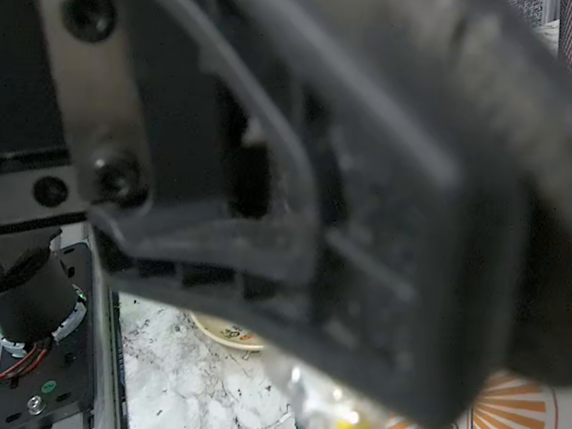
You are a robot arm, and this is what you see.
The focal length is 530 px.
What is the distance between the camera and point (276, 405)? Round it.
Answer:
14 in
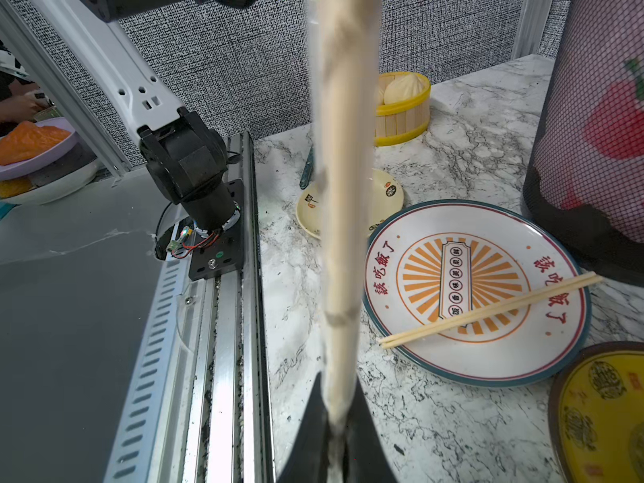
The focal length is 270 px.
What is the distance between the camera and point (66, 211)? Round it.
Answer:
23 in
